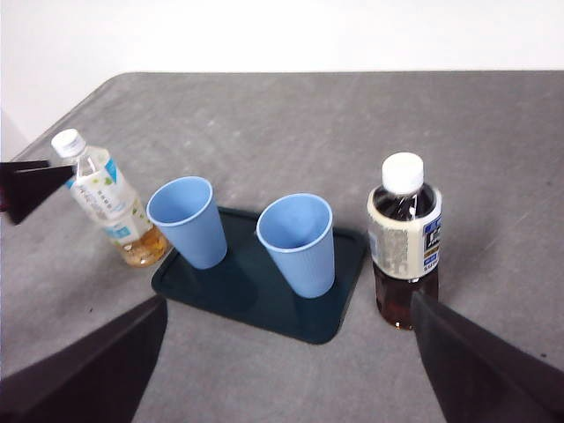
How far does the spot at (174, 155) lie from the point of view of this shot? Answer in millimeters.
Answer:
approximately 734 millimeters
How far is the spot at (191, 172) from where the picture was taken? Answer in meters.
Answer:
approximately 0.691 meters
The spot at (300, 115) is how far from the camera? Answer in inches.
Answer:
approximately 29.1 inches
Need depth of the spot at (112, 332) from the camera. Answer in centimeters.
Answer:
approximately 9.5 centimeters
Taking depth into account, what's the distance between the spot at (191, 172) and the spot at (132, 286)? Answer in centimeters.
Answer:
approximately 23.0 centimeters
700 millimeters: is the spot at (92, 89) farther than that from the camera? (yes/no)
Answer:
yes
